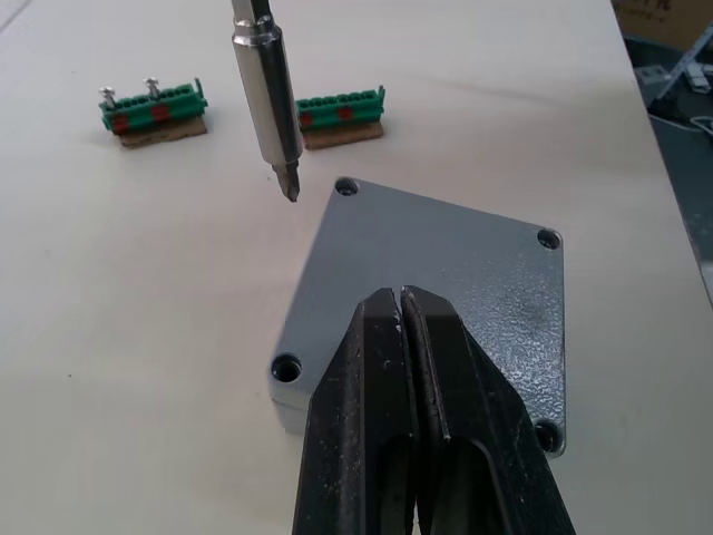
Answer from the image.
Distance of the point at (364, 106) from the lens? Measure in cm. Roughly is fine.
23 centimeters
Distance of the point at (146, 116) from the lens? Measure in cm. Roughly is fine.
21 centimeters
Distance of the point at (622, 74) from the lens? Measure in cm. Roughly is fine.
30 centimeters
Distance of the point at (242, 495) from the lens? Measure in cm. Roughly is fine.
14 centimeters
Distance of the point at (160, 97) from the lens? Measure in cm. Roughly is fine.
22 centimeters
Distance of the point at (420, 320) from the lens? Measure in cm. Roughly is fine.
8 centimeters
